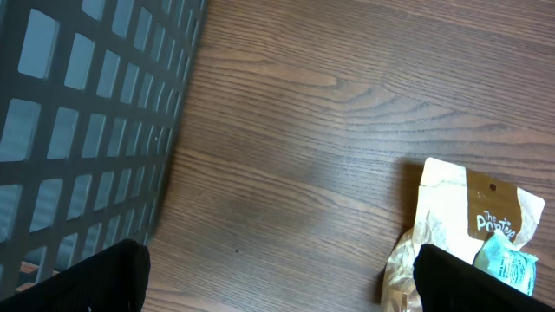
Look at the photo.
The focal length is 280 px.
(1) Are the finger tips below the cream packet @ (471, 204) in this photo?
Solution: yes
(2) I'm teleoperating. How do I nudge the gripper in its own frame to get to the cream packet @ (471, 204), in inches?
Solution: right: 7.0, down: 3.1, forward: 5.5
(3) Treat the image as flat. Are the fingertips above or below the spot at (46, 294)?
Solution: above
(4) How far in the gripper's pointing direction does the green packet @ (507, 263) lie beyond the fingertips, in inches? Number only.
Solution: 4.0
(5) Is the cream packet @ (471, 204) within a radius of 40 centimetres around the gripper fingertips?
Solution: yes
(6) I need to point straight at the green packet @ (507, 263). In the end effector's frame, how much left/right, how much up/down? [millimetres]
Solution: right: 194, down: 112
